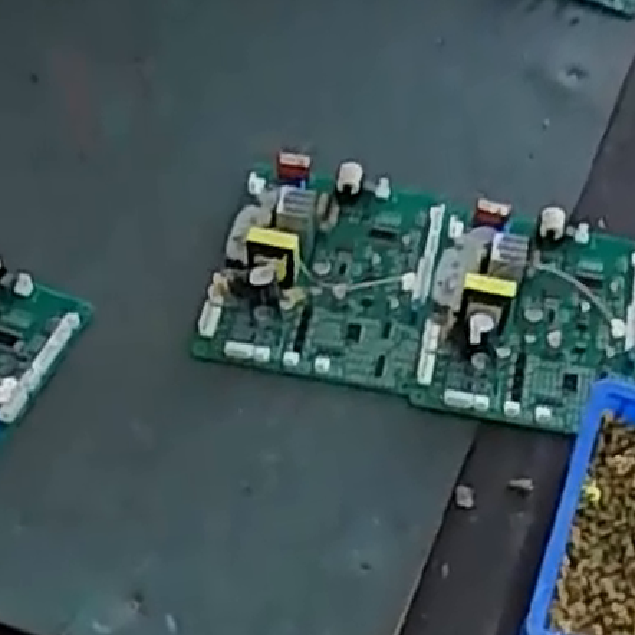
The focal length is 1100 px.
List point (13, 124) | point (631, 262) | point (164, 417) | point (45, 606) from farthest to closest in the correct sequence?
point (13, 124) > point (631, 262) > point (164, 417) > point (45, 606)

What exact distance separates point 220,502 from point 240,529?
0.02m

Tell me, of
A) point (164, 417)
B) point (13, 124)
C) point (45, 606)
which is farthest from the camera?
point (13, 124)

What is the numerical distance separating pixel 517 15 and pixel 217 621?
484mm

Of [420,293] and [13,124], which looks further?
[13,124]

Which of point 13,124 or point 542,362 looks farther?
point 13,124

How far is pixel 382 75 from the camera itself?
741mm

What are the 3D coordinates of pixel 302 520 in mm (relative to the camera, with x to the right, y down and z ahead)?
(-8, 104, 565)

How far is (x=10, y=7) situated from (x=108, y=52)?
7.1cm

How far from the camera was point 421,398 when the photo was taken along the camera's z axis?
60.7 cm

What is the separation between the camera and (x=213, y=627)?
21.04 inches

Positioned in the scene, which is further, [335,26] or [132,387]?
[335,26]

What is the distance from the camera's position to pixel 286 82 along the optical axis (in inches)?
29.16

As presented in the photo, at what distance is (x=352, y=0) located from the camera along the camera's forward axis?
2.503ft

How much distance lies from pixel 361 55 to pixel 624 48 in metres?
0.19

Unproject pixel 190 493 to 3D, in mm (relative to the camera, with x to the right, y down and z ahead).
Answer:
(-66, 91, 577)

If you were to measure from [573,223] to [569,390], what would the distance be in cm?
11.7

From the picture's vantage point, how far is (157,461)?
0.59 metres

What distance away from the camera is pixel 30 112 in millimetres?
744

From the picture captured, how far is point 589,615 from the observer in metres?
0.51

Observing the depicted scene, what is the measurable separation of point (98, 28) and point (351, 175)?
23.7 cm

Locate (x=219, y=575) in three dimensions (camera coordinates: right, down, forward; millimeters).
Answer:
(-48, 128, 550)

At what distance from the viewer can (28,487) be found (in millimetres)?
576
